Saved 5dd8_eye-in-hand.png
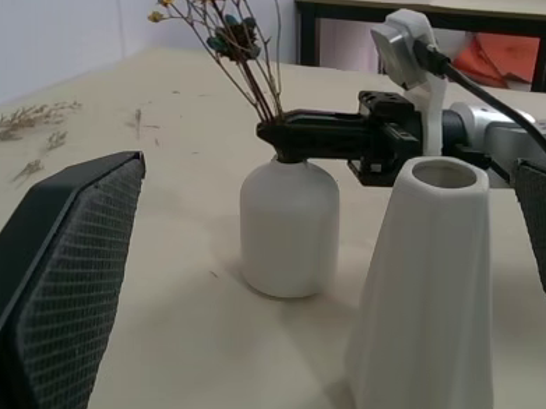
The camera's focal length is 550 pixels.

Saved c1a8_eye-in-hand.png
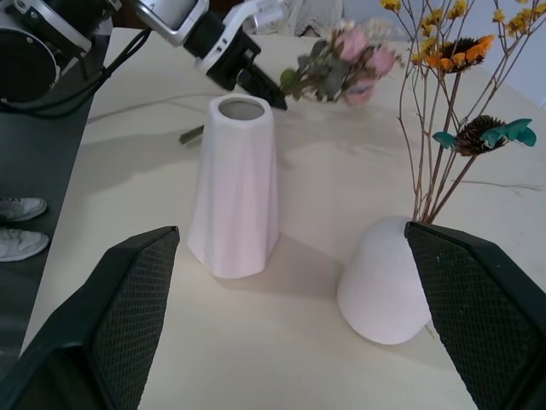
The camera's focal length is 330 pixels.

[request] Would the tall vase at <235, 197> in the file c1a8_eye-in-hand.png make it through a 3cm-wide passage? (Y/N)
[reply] N
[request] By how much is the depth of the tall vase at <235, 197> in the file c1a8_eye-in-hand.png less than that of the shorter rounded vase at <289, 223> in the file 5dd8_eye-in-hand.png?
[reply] 10.8cm
